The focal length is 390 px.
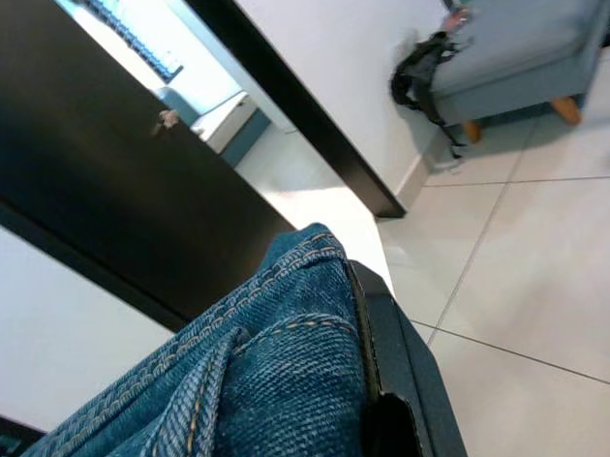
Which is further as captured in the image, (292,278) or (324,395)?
(292,278)

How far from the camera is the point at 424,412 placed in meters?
0.068

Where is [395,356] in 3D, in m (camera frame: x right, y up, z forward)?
(0.017, -0.024, 0.074)

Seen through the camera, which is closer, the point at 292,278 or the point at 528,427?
the point at 292,278

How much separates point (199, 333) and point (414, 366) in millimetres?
51

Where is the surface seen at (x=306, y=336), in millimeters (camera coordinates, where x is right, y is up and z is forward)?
(0, -19, 68)

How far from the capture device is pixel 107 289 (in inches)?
37.80

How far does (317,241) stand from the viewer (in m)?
0.091

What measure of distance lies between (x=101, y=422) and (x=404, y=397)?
0.079 m

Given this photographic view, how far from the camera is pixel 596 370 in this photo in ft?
2.649

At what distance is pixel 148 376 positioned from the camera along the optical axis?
100mm

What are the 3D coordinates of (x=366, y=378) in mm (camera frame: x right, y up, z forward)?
(11, -26, 67)

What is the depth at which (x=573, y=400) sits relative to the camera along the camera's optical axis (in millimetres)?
800

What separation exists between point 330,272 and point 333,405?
0.095 feet

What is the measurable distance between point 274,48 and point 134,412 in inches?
46.42

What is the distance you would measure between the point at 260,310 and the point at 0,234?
1005 millimetres

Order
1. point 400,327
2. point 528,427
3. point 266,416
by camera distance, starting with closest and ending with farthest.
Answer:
point 266,416
point 400,327
point 528,427

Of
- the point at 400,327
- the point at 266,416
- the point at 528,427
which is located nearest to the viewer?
the point at 266,416

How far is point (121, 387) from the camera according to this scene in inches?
4.23

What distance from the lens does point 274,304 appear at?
8.4cm

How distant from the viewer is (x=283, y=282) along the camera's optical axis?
0.086m

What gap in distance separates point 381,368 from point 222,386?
28 mm

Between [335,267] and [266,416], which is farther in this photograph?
[335,267]
